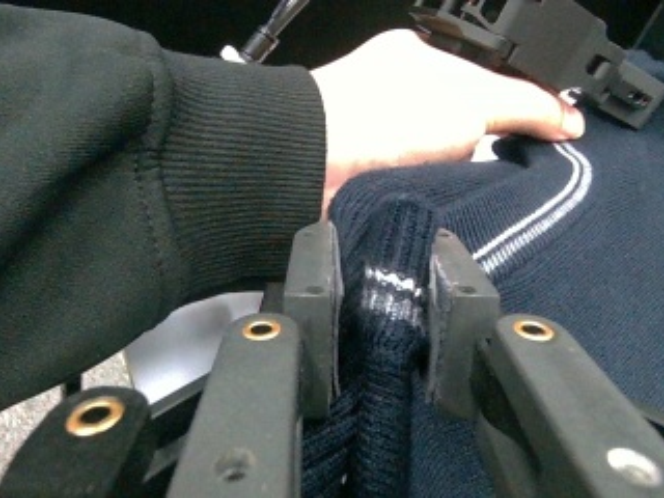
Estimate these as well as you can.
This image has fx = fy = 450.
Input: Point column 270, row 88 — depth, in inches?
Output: Its depth is about 5.7 inches.
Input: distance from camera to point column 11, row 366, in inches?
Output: It's 4.4 inches away.
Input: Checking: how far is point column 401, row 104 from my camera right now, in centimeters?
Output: That's 16.5 centimeters.
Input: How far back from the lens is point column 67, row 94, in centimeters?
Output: 10.7 centimeters or so.
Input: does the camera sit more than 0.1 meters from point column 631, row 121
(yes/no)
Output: yes
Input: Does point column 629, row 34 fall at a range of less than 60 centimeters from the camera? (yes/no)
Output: no
